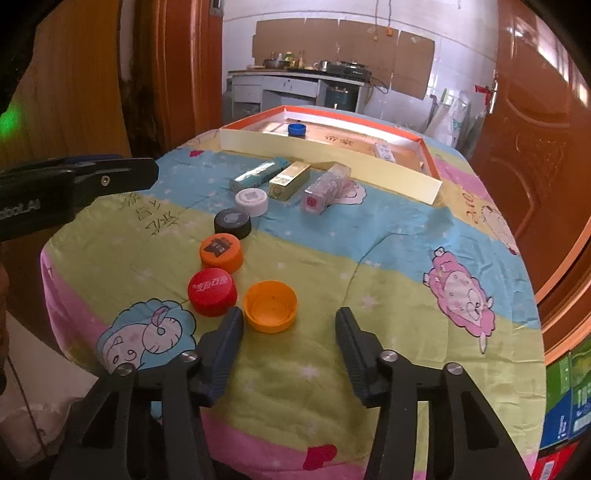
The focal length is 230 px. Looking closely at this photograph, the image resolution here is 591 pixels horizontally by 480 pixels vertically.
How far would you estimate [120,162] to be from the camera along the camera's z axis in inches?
3.42

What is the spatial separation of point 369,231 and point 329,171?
0.268 ft

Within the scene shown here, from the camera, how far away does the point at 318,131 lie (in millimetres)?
353

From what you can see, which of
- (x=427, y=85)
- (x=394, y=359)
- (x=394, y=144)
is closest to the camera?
(x=394, y=359)

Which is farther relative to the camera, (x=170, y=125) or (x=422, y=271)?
(x=170, y=125)

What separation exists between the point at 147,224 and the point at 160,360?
5.07 inches

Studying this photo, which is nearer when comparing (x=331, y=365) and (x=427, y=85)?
(x=331, y=365)

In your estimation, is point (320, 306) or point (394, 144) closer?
point (320, 306)

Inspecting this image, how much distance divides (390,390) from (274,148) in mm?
281

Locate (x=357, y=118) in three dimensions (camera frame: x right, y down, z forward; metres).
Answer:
(0.133, -0.270, 0.387)

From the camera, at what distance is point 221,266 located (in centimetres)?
14.2

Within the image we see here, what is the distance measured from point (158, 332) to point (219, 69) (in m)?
0.434

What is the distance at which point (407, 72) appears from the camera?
135.3 centimetres

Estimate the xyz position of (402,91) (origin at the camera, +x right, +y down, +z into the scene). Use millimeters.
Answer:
(1000, -1457, 1499)

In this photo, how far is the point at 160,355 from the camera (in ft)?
0.341

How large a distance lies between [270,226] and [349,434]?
15.7 centimetres

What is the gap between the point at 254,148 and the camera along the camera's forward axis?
281 mm

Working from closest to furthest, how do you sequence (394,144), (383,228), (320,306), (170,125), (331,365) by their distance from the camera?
(331,365)
(320,306)
(383,228)
(170,125)
(394,144)

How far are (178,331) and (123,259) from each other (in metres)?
0.087

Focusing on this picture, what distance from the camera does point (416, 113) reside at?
155.1cm

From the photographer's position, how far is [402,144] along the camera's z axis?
37.7cm

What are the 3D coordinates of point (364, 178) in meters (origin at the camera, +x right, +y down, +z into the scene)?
(0.087, -0.088, 0.250)

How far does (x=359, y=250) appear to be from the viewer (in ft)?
0.558
